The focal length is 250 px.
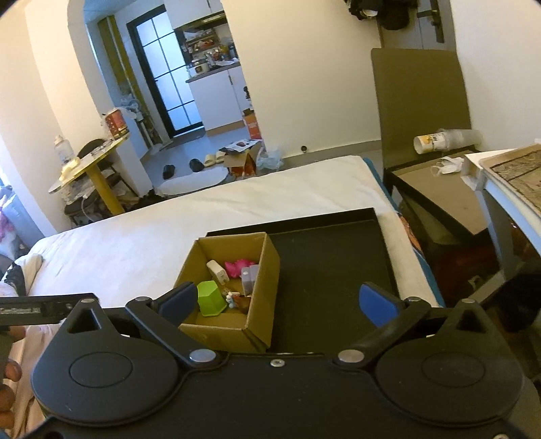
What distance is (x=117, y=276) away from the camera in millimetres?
596

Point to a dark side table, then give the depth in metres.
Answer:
(443,199), 0.529 metres

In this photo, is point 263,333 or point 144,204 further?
point 144,204

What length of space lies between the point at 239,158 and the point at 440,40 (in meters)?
1.36

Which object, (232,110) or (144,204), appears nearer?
(144,204)

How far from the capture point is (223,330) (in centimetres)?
30.2

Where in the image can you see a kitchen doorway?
(183, 88)

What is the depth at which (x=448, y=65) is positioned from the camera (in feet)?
1.95

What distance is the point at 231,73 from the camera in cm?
223.3

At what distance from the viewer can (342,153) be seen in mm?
1629

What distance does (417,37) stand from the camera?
2.596 feet

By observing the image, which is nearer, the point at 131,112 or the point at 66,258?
the point at 66,258

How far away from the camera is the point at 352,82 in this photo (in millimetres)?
1354

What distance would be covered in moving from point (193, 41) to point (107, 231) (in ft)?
8.59

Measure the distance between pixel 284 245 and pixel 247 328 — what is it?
25.6 centimetres

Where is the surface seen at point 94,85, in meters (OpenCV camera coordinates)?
(-1.338, -0.991, 1.273)

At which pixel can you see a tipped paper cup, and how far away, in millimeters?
(431, 142), 653 millimeters

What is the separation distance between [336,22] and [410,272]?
4.730 ft

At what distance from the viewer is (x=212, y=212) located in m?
0.70

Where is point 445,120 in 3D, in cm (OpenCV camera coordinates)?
(57.3, -34.7, 67.7)
